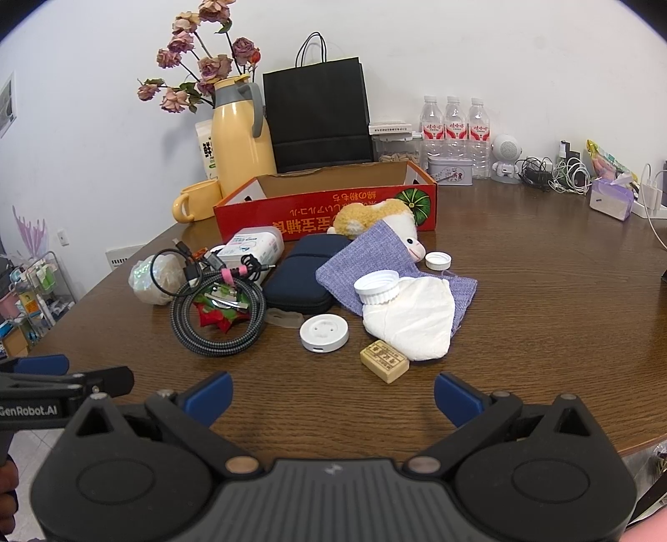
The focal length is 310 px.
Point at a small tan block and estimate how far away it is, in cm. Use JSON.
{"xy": [380, 358], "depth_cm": 22.1}
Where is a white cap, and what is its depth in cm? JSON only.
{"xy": [378, 287], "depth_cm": 26.7}
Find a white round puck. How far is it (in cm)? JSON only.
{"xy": [323, 334], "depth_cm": 25.6}
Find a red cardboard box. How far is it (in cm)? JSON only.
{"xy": [302, 204], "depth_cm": 42.1}
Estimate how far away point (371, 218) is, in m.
0.372
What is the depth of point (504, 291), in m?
0.290
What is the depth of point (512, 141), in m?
0.635
